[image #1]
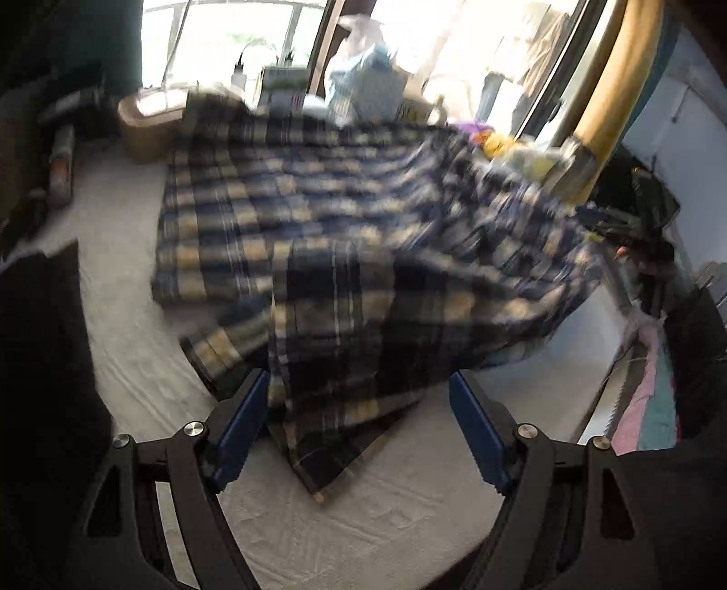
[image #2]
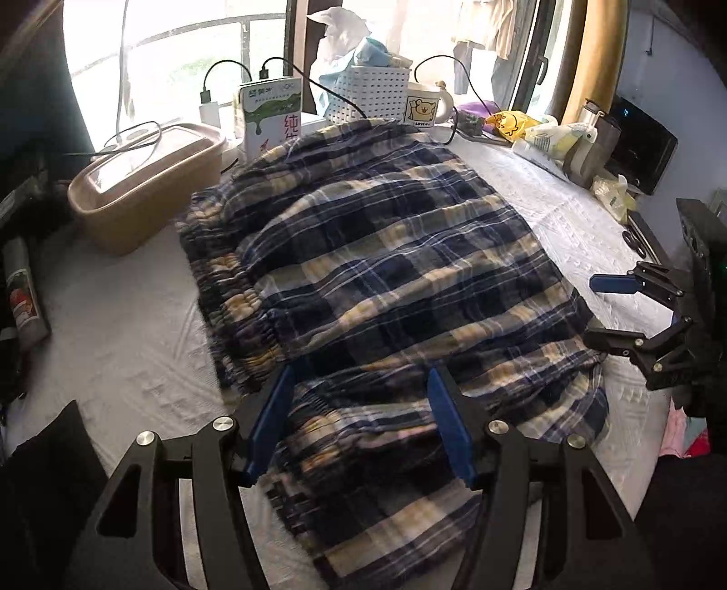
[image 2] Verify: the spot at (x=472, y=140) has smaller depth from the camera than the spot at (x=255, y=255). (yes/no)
No
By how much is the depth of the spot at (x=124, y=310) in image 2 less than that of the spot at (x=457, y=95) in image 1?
62.3 inches
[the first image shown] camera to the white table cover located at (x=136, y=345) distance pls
About 4.7 inches
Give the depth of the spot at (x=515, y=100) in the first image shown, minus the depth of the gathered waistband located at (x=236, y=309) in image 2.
42.2 inches
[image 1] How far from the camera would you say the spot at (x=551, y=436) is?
About 6.6 inches
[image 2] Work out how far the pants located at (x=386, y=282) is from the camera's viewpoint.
About 5.6 inches
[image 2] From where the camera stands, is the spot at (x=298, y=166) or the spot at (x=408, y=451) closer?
The spot at (x=408, y=451)
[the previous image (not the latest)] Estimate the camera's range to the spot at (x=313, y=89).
About 16.7 inches
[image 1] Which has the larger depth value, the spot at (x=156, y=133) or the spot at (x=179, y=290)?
The spot at (x=156, y=133)
